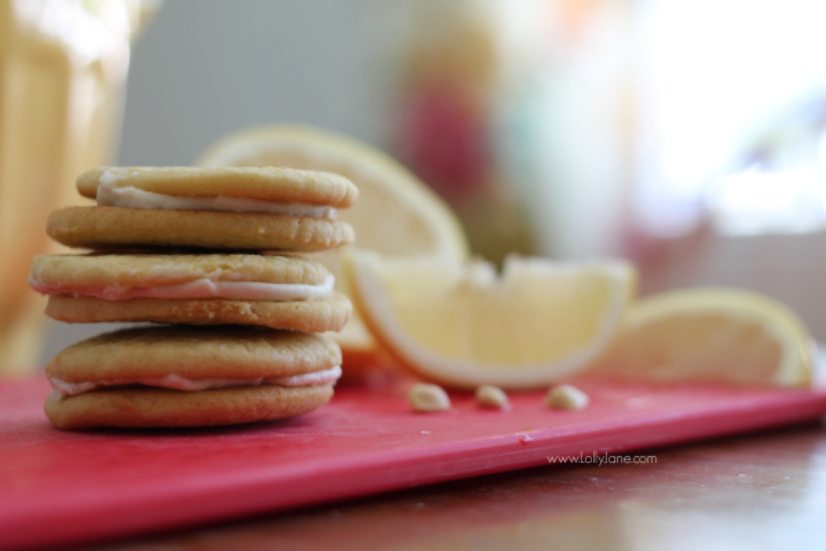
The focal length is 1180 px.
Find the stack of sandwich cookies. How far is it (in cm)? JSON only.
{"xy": [198, 292], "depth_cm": 22.2}
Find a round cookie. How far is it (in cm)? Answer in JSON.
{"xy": [194, 229], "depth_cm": 22.4}
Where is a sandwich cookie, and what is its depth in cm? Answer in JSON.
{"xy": [192, 289], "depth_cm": 22.1}
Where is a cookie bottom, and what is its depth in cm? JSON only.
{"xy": [205, 312], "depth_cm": 22.4}
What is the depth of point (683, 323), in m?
0.343
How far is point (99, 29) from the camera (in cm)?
38.1
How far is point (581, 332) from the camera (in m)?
0.321
